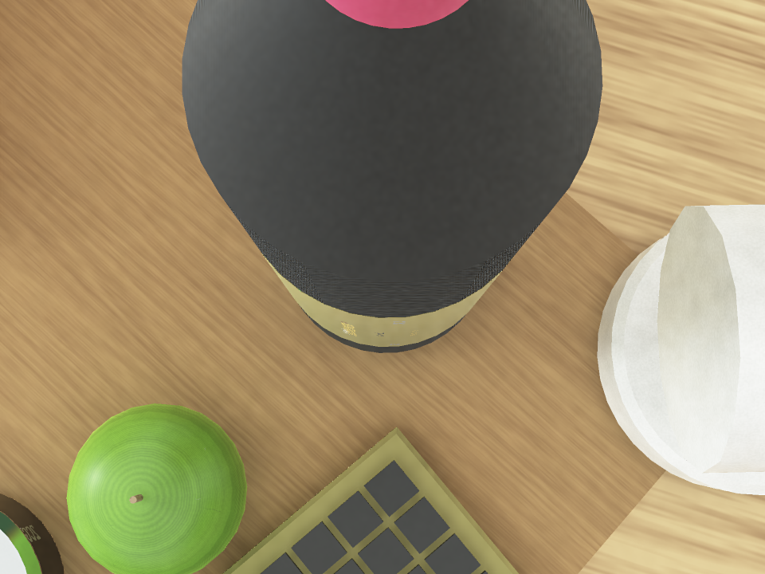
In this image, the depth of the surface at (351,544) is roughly 414 mm.
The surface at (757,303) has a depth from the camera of 294 mm.
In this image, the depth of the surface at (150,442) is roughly 378 mm.
